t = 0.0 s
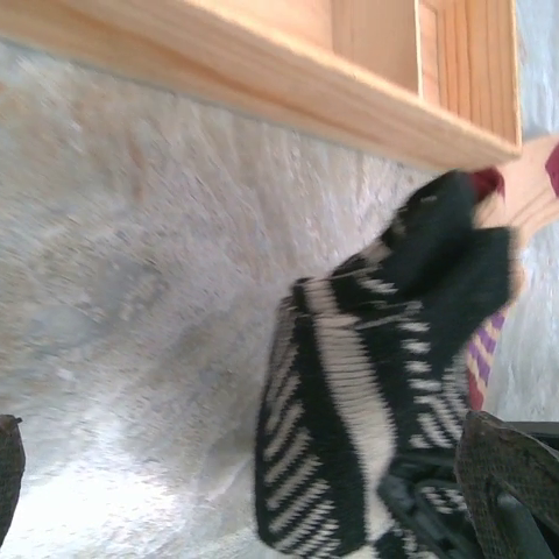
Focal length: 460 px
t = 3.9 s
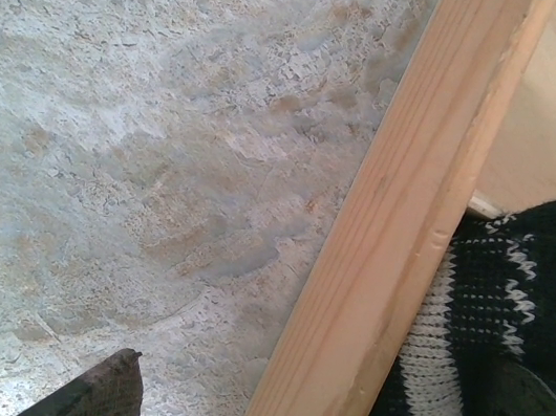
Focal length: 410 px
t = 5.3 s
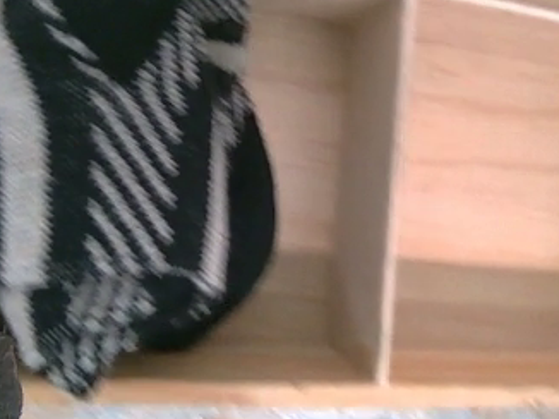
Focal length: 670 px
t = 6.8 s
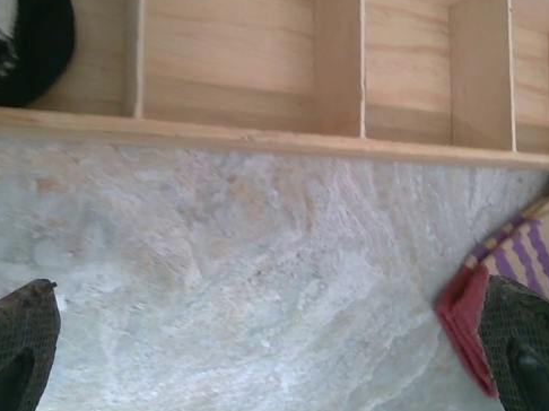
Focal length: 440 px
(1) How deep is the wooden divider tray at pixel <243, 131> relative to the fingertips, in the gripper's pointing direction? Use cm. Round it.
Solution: 11
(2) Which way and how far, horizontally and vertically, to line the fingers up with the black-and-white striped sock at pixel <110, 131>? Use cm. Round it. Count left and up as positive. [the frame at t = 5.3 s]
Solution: [5, 0]
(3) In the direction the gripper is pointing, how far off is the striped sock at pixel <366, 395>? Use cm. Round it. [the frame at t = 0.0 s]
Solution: 2
